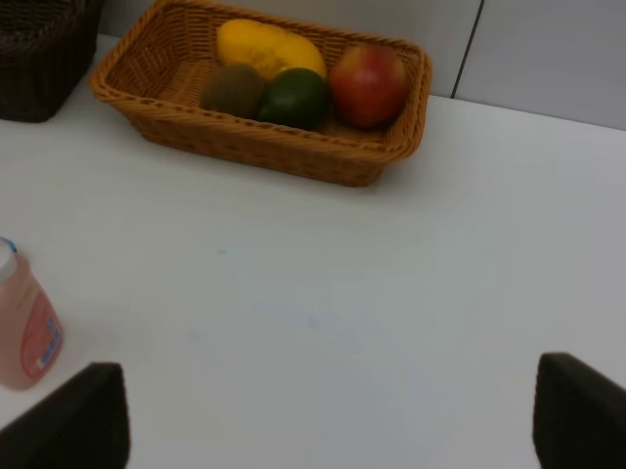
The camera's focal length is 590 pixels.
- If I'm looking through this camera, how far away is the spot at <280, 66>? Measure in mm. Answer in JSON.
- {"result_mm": 599}
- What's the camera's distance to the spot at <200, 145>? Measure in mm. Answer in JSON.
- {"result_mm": 552}
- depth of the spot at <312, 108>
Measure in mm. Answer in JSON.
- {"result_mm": 556}
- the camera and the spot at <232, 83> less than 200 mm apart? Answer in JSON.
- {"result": false}
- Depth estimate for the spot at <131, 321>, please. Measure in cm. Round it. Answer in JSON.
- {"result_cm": 44}
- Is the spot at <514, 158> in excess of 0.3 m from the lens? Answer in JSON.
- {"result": true}
